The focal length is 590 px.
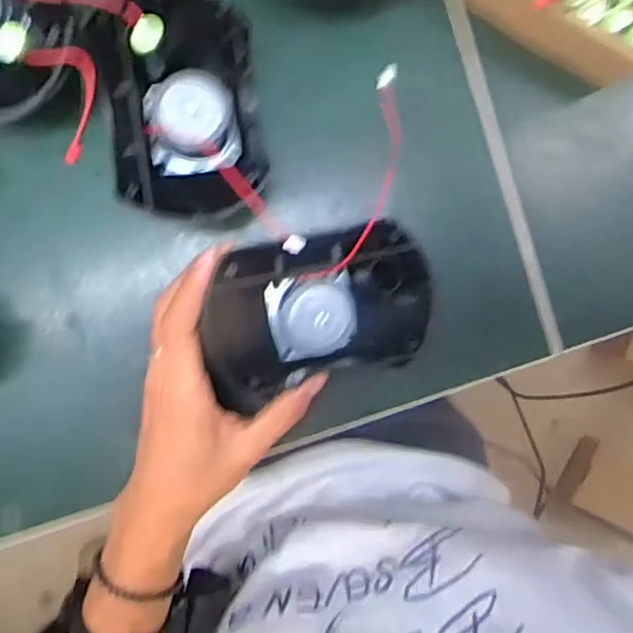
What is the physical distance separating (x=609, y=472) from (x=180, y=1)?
1131 millimetres

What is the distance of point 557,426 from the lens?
3.812 ft

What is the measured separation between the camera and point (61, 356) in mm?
408

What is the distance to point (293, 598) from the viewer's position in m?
0.420

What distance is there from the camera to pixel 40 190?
386 millimetres

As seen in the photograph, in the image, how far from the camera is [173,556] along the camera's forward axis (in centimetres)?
37.3

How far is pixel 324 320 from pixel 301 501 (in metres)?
0.242

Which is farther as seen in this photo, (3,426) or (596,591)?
(3,426)

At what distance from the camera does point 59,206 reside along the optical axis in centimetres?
39.1

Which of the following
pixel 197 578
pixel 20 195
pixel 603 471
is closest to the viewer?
pixel 20 195

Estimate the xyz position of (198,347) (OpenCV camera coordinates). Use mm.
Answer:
(-65, 17, 329)

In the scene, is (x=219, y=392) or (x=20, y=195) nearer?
(x=219, y=392)

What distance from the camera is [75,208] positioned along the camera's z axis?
1.286 ft

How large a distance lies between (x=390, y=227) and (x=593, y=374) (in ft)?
2.957

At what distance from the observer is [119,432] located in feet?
1.366

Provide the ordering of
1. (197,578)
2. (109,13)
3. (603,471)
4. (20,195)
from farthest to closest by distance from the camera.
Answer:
(603,471), (197,578), (20,195), (109,13)

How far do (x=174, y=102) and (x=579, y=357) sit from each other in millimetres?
985

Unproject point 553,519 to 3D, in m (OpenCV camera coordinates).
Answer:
(0.470, 0.402, 1.177)

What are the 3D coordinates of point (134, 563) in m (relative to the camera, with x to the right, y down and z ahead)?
(-0.111, 0.151, 0.363)

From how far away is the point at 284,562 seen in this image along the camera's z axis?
0.457m

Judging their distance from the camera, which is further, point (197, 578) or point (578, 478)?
point (578, 478)

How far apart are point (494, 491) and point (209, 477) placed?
32.0cm

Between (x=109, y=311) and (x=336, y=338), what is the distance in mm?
156
